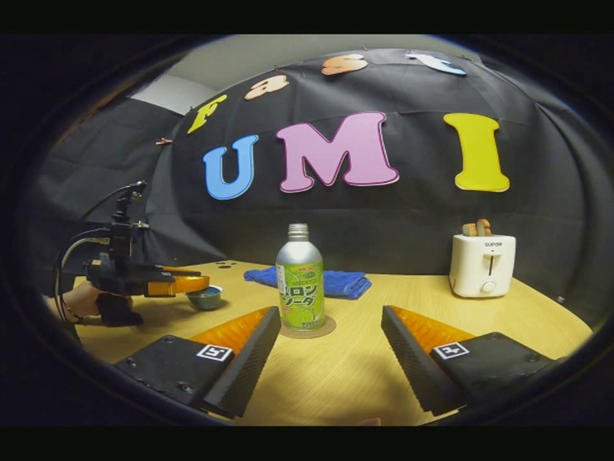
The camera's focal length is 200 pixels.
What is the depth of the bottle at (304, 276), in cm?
25.5
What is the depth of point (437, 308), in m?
0.281
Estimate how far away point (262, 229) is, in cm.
63.9
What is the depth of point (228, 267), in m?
0.664
